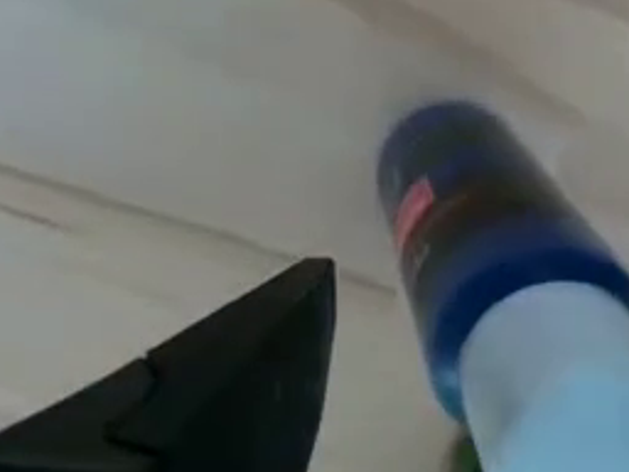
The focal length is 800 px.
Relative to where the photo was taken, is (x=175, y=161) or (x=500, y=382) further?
(x=175, y=161)

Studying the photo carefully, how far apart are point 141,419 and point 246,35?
116mm

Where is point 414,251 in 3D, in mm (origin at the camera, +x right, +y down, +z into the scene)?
(17, 3, 132)

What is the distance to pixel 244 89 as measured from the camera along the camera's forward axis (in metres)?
0.17

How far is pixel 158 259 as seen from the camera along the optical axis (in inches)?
7.54

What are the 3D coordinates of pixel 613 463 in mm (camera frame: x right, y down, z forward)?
(35, 27, 92)

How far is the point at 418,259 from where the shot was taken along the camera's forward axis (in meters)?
0.13

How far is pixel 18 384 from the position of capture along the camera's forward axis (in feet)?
0.67

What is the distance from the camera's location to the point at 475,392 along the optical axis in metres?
0.10

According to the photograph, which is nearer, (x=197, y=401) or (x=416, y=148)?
(x=197, y=401)

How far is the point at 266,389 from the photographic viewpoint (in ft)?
0.27

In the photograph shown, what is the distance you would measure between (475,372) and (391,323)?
0.314 ft

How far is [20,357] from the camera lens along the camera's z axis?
20.1 cm

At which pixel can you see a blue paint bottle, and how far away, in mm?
(519, 315), 103 mm

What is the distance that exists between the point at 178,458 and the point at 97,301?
136 millimetres

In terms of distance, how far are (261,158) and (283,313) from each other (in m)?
0.10

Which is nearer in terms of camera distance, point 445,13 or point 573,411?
point 573,411

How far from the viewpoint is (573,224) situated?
0.12m
